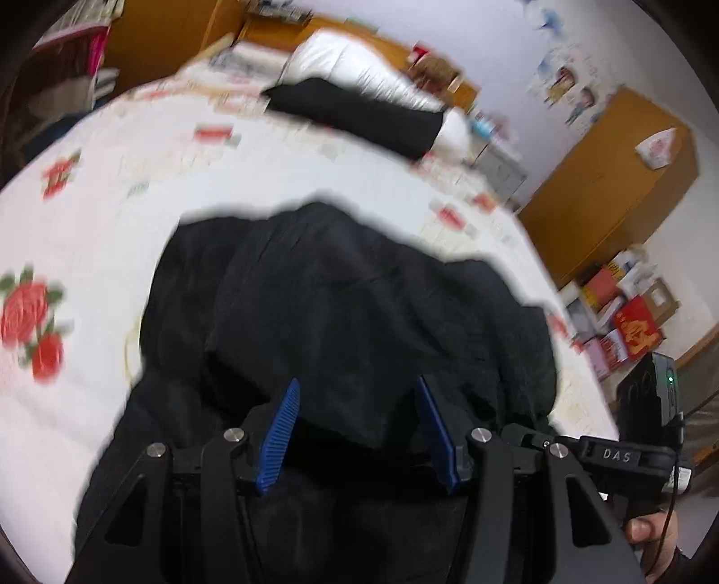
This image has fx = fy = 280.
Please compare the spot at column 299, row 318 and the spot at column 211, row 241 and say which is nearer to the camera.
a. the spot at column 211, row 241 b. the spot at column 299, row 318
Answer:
b. the spot at column 299, row 318
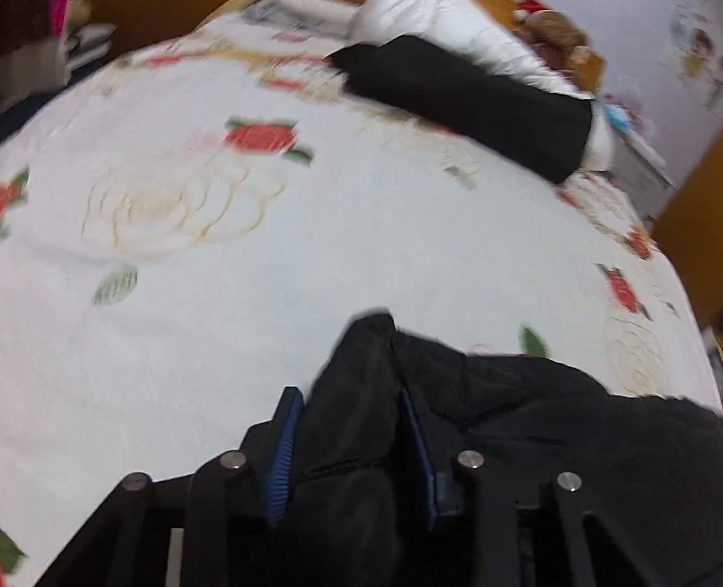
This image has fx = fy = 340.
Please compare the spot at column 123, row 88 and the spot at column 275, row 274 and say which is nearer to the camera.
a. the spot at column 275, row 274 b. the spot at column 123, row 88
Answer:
a. the spot at column 275, row 274
